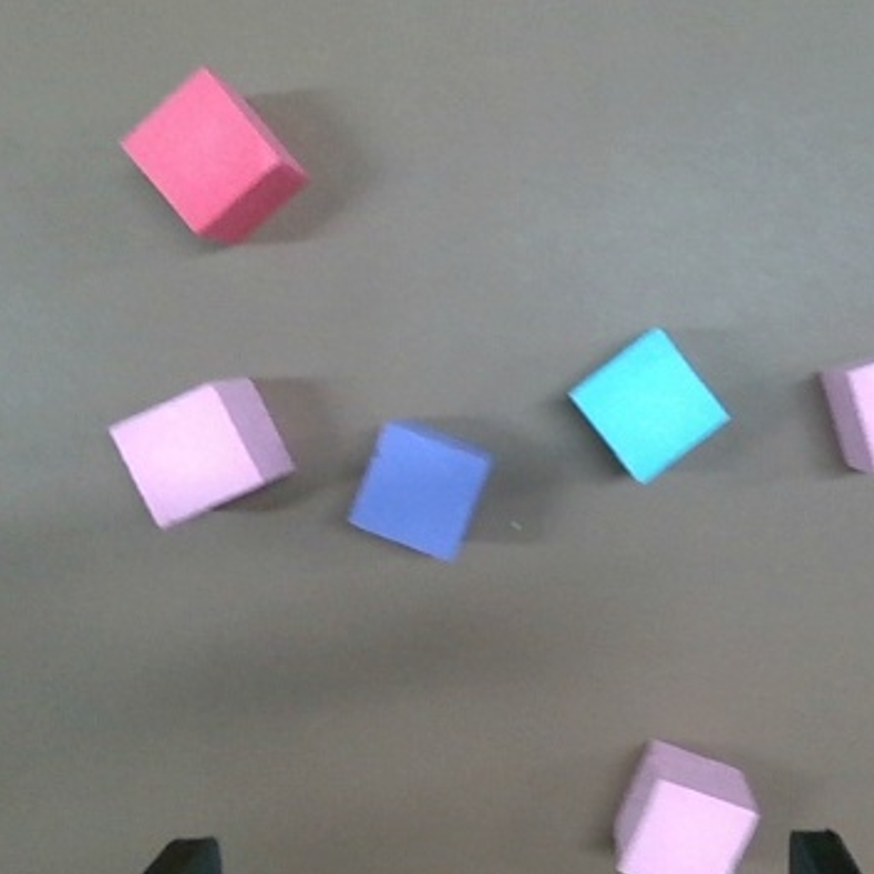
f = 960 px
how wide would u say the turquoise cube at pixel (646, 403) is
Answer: Around 6.0cm
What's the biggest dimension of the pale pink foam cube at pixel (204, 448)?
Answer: Around 8.2cm
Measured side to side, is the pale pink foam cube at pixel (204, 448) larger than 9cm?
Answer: No
